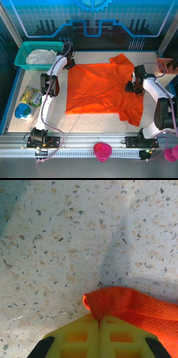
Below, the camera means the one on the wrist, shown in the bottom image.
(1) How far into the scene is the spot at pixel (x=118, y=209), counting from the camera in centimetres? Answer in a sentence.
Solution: It's roughly 9.0 centimetres from the lens.
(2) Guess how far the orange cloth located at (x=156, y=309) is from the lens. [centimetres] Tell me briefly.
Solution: Approximately 9.0 centimetres.
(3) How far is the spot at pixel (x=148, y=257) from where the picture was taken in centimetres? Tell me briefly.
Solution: Around 9.1 centimetres.
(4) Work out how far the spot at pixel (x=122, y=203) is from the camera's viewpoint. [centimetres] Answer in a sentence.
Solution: I'd estimate 8.9 centimetres.
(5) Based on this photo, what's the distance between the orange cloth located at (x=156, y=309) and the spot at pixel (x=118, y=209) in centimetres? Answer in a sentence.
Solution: The distance is about 6.9 centimetres.
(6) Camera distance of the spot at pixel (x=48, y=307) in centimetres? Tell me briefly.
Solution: Depth: 9.5 centimetres.
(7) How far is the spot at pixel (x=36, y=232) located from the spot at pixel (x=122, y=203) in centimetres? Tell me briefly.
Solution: Looks like 5.7 centimetres.
